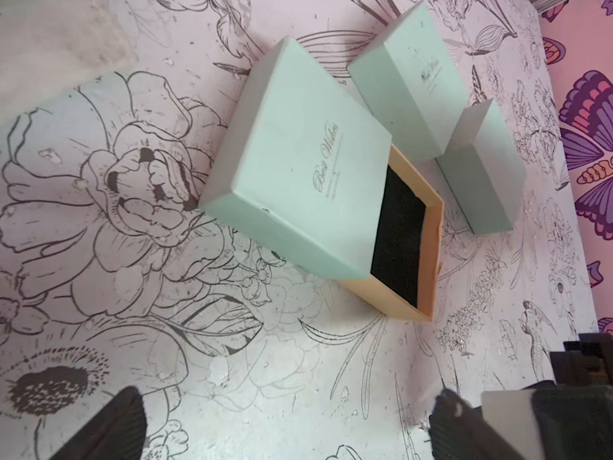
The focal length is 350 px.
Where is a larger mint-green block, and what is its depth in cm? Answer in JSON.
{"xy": [405, 73], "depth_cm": 25.2}
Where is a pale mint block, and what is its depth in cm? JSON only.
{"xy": [480, 164], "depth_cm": 30.8}
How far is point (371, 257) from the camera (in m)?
0.194
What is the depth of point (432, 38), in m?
0.289
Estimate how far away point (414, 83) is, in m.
0.258
